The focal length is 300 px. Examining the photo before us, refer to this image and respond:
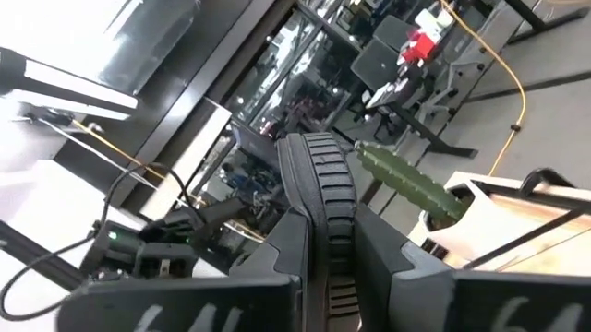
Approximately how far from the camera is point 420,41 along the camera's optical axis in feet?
7.700

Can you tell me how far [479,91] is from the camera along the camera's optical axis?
289.9 centimetres

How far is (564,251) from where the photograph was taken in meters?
0.350

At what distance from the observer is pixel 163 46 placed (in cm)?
307.8

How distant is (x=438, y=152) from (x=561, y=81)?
1054 millimetres

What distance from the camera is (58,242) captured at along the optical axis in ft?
10.329

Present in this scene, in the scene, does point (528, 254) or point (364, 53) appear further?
point (364, 53)

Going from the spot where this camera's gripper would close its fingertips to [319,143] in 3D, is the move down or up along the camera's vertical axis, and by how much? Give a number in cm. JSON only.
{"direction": "up", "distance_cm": 2.7}

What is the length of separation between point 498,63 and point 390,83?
123.6cm

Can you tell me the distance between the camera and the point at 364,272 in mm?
78

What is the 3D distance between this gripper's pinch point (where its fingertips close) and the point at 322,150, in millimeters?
24

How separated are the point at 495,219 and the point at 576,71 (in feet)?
7.068

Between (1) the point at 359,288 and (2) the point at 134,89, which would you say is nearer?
(1) the point at 359,288

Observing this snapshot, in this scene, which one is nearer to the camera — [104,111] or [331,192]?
[331,192]

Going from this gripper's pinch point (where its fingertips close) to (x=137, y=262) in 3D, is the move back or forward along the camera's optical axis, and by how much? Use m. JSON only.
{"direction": "forward", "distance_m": 0.246}

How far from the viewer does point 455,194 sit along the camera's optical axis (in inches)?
25.22

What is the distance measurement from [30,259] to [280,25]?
3642 mm

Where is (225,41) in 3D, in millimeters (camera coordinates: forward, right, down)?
(3400, -854, -1436)

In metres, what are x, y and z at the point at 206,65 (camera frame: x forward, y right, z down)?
(3.401, -1.076, -1.151)

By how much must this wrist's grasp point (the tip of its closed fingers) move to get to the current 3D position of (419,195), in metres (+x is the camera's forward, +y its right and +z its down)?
(0.469, 0.221, 0.037)

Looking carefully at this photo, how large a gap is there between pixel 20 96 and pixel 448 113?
133.32 inches

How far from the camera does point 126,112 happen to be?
2.230m

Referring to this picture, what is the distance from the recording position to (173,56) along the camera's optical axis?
329.3cm

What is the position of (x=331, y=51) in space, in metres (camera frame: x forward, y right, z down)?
(4.008, 0.424, -1.552)

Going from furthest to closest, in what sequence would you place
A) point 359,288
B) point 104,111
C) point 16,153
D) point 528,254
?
1. point 16,153
2. point 104,111
3. point 528,254
4. point 359,288

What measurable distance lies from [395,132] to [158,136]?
10.126 feet

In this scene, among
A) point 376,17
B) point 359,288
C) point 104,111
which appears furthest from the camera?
point 376,17
